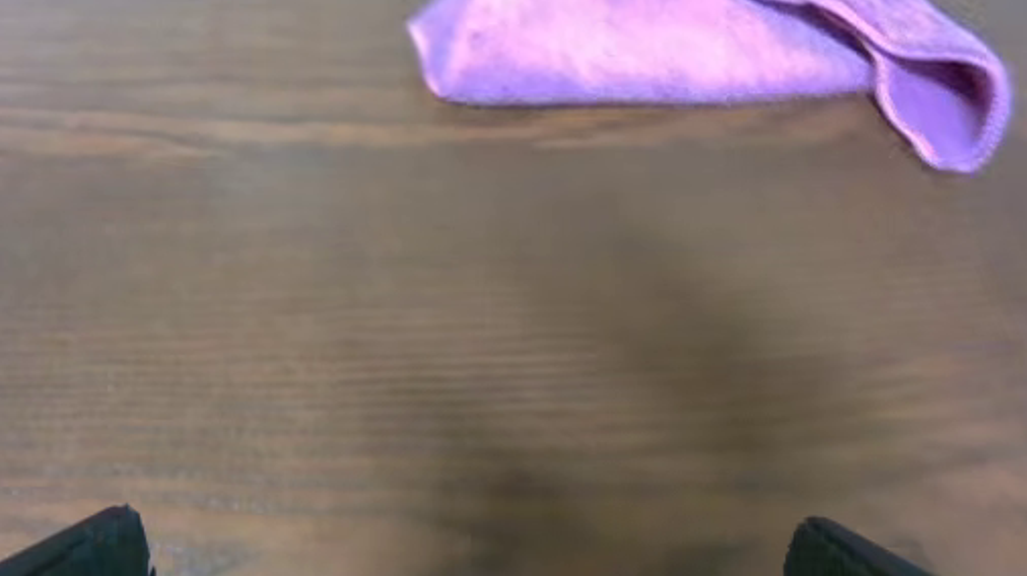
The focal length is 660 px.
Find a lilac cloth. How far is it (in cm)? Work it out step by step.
Position in the image: (536, 33)
Edges: (432, 0), (1007, 79)
Apparent size = √((1007 - 432)² + (79 - 0)²) = 580 px
True size ≈ 25.7 cm
Distance from the camera = focal length · true size / apparent size = 660 · 25.7 / 580 = 29.2 cm
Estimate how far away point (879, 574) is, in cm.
7.5
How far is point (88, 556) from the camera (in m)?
0.08
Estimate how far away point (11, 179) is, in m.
0.29
